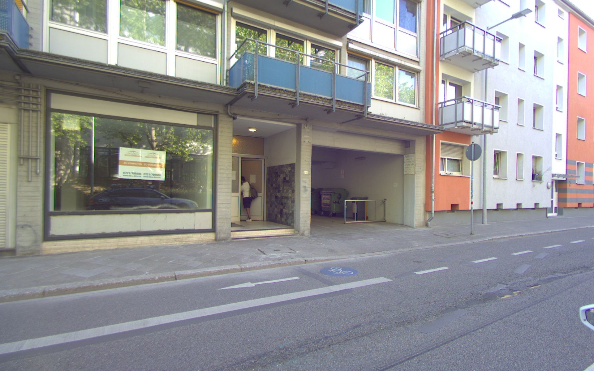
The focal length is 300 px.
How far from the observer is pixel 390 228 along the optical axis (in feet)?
36.5

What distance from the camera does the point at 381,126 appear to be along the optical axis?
10.9m

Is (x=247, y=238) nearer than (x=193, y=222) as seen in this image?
No

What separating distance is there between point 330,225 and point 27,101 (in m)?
8.71

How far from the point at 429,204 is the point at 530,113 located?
10648mm

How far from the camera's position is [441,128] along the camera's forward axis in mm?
11569

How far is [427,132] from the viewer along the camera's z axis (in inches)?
471

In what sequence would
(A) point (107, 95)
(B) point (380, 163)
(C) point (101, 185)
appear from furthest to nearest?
(C) point (101, 185), (B) point (380, 163), (A) point (107, 95)

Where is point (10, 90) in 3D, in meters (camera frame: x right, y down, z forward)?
(-5.71, -1.85, 6.01)

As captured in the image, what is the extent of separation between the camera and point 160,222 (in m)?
7.54

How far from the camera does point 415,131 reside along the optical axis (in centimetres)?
1180

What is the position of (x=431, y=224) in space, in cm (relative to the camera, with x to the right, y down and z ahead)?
(530, 142, 1225)

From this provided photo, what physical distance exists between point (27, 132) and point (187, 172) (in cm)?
541

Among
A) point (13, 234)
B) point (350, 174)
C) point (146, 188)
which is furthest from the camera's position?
point (146, 188)

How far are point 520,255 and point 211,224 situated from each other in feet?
25.7

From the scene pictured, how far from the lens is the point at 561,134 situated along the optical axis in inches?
737

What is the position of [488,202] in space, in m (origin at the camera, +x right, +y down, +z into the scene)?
(9.06, 0.69, 14.57)

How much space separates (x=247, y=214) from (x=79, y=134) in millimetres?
6662

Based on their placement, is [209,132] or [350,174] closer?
[209,132]

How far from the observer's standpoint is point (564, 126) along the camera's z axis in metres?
18.8

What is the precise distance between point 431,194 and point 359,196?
10.3ft

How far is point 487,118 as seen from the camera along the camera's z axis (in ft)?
40.7

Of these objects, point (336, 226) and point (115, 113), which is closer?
point (115, 113)
